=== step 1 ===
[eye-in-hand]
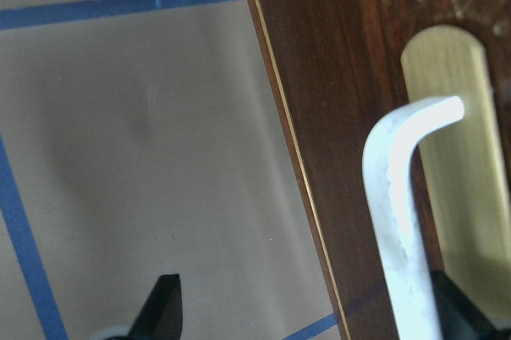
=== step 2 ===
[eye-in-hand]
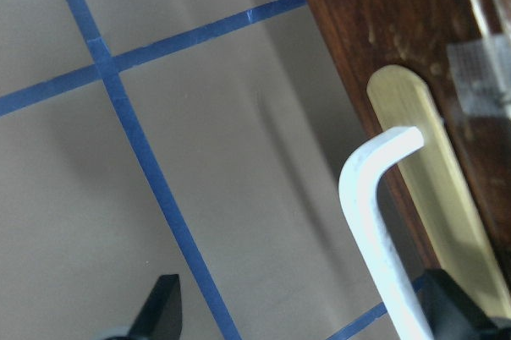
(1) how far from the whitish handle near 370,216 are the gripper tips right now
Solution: Approximately 4.2 cm
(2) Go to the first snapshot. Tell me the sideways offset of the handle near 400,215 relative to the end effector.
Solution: 3.0 cm right
